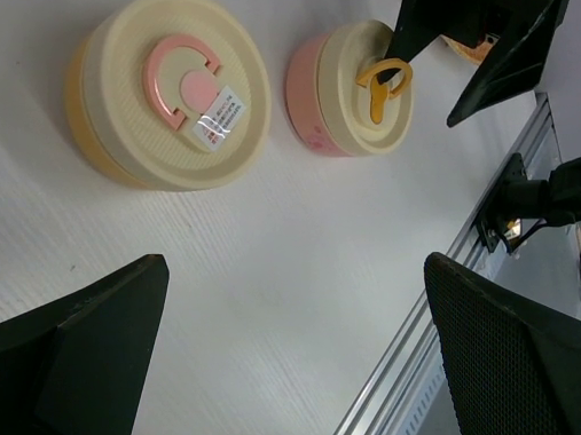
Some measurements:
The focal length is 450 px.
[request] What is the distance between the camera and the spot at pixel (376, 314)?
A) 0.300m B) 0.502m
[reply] B
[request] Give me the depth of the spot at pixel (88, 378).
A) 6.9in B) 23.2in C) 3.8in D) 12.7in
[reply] C
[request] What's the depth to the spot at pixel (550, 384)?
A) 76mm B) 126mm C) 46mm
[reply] A
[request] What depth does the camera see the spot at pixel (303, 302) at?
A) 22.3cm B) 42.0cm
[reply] B
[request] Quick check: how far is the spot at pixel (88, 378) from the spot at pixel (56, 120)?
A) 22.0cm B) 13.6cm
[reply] A
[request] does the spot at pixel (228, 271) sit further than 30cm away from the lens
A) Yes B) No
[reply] A
